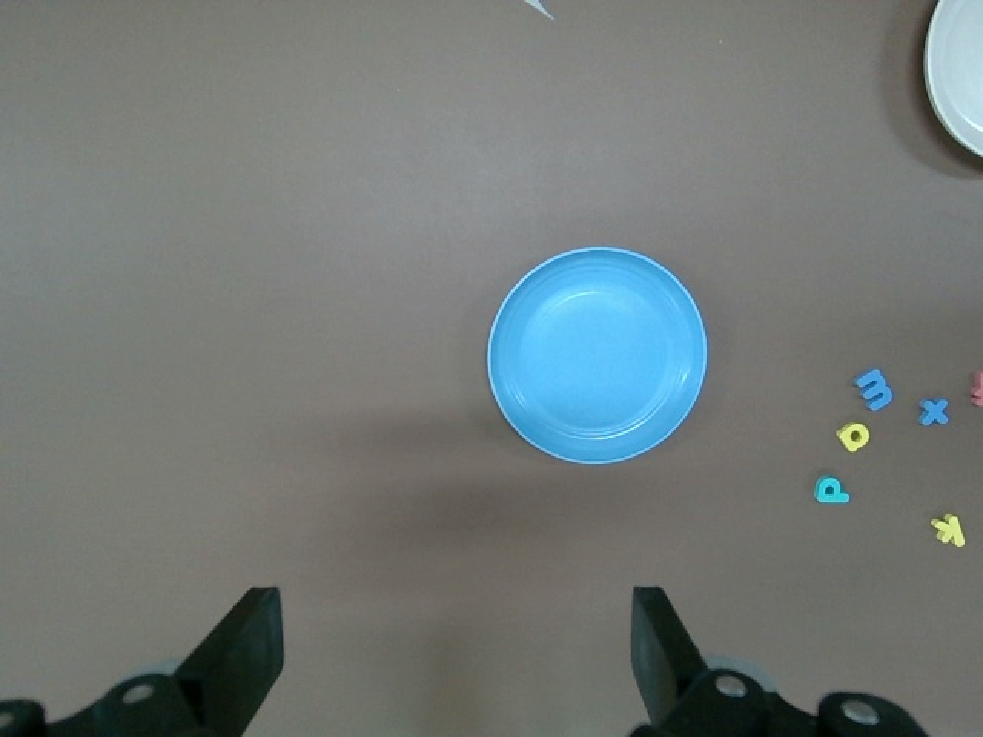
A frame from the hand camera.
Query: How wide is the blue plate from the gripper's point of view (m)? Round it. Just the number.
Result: 0.19
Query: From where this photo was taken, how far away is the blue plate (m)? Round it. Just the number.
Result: 0.55
